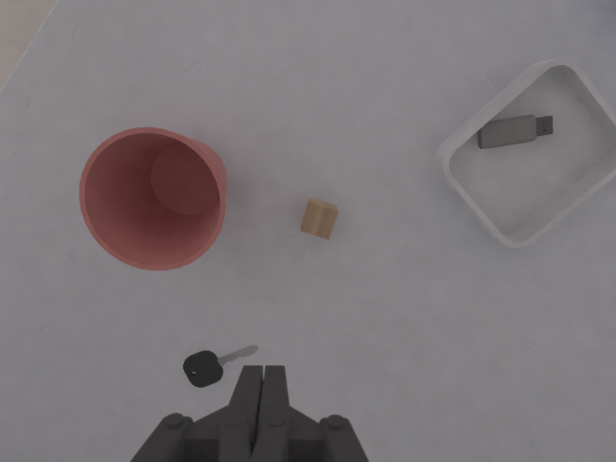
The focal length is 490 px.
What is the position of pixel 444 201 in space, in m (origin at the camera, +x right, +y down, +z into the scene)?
(0.097, -0.021, 0.351)

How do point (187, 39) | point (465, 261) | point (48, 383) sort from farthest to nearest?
point (48, 383), point (465, 261), point (187, 39)

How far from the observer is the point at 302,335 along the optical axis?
1.236 feet

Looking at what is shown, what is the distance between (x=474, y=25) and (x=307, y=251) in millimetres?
189

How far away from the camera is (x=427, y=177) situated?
0.346 m

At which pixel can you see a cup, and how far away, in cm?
(154, 198), 34.1 cm

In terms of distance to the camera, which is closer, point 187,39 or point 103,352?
point 187,39

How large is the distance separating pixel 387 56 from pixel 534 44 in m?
0.097

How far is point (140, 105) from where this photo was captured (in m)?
0.333

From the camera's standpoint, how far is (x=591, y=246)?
0.360 metres

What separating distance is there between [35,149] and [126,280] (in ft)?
0.362

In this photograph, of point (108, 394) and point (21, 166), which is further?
point (108, 394)

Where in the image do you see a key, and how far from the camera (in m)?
[211, 365], 0.379 m

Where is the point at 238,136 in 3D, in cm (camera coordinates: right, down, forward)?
(-4.8, -6.5, 33.9)

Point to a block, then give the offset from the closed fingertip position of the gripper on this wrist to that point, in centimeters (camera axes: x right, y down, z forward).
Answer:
(319, 218), offset (2.2, -6.2, 17.4)

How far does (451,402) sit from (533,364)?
7.0 cm

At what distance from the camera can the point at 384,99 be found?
0.333 metres

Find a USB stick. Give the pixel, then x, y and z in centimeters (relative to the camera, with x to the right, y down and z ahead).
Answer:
(513, 131), at (13.7, -6.6, 32.7)

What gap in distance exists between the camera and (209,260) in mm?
361

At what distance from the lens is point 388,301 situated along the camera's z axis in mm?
370

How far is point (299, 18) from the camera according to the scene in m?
0.320
